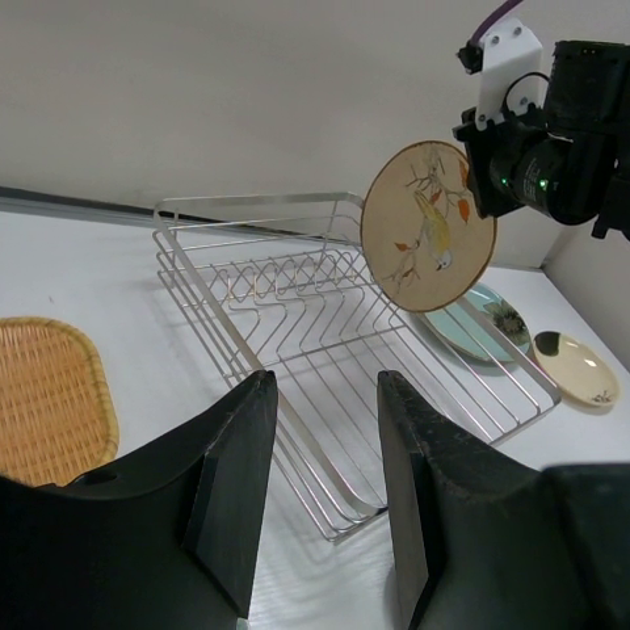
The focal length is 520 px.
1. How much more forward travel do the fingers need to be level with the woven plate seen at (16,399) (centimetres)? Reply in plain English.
Approximately 13.7 centimeters.
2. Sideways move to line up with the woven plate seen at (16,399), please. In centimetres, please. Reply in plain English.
Estimate: 26.9 centimeters to the left.
